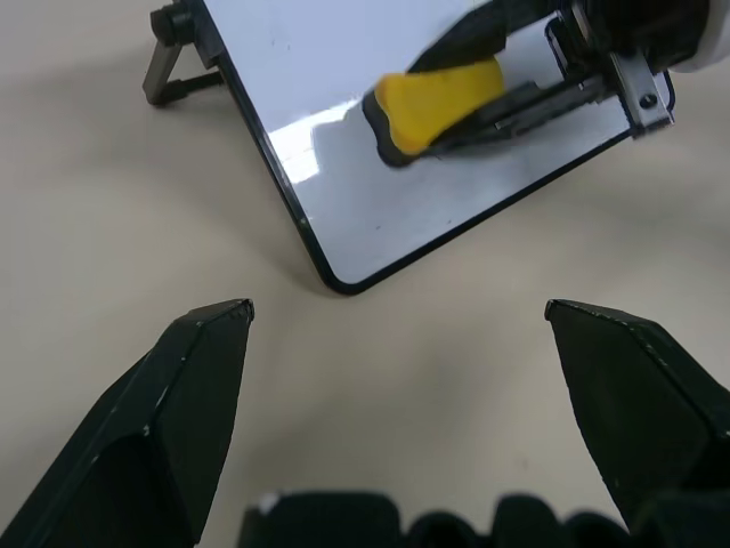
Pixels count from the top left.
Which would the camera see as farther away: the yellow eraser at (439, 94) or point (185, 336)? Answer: The yellow eraser at (439, 94)
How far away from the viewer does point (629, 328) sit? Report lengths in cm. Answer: 7.6 centimetres
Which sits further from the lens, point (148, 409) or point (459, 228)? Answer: Point (459, 228)
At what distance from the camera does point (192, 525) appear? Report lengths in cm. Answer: 6.7 centimetres
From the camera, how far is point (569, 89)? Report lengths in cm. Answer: 17.6 centimetres
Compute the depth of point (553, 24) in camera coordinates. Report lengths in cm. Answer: 18.1 centimetres
